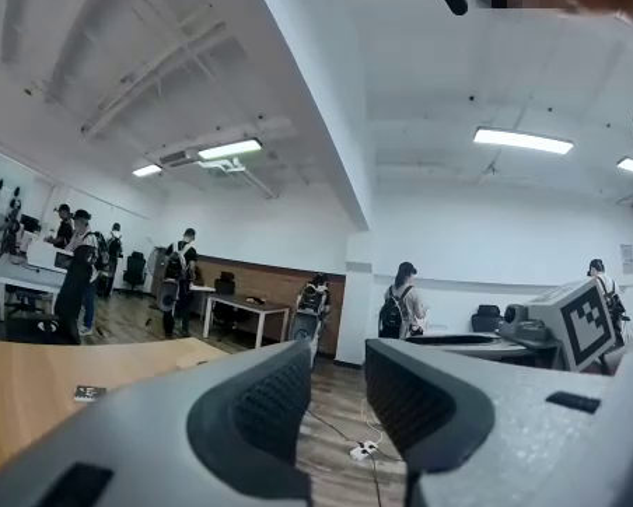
### Need the closer of the point at 502,209 and the point at 377,70 to the camera.
The point at 377,70.

### What distance separates the point at 175,219 from the camera? No need to be exact.
17 feet.

### Compute the depth of the point at 402,198 in camera coordinates. No need to be exact.
11 feet.

### What distance separates the point at 245,135 from the camera? No need to be exact.
10 feet.

